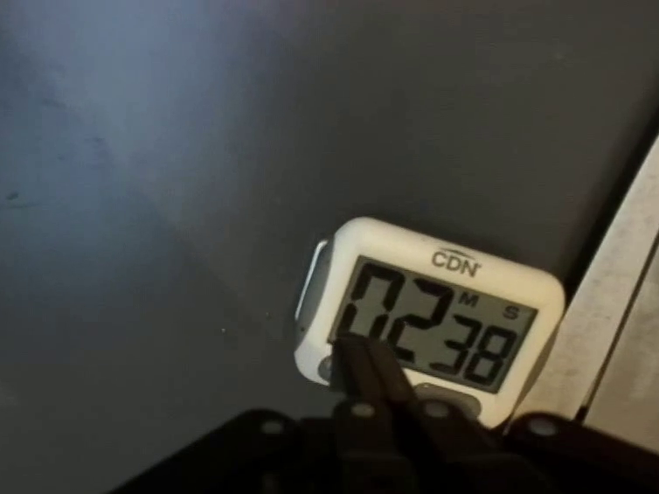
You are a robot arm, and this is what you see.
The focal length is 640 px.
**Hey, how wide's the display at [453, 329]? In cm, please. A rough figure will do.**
From the image, the width of the display at [453, 329] is estimated at 3 cm.

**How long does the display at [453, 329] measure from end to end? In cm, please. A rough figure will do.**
From one end to the other, the display at [453, 329] is roughly 6 cm.

